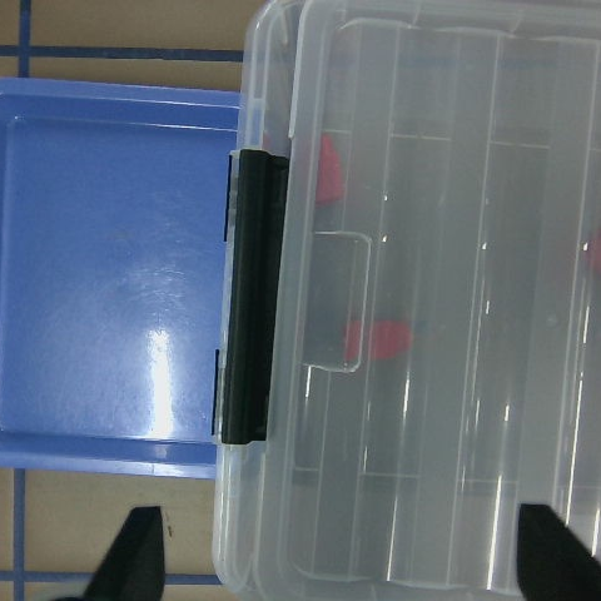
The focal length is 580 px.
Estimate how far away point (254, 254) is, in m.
0.349
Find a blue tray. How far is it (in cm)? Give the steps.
Position in the image: (93, 203)
Endpoints: (78, 468), (103, 84)
Apparent size = √((103 − 78)² + (468 − 84)²) = 385 px
True size ≈ 33.1 cm
Distance from the camera = focal length × true size / apparent size = 580 × 33.1 / 385 = 49.9 cm
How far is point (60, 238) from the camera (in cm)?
51.8
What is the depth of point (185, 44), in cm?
52.0
